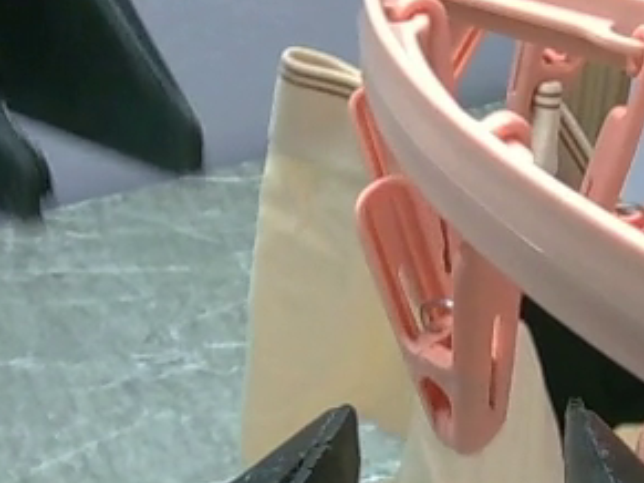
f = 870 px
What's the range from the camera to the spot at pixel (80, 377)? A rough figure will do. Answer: about 69 cm
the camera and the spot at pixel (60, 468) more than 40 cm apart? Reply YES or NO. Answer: YES
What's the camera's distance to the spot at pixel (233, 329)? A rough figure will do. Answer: about 71 cm
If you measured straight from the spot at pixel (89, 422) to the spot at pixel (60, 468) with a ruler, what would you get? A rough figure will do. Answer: about 4 cm
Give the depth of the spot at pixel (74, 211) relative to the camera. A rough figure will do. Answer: about 85 cm
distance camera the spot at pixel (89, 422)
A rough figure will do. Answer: about 66 cm
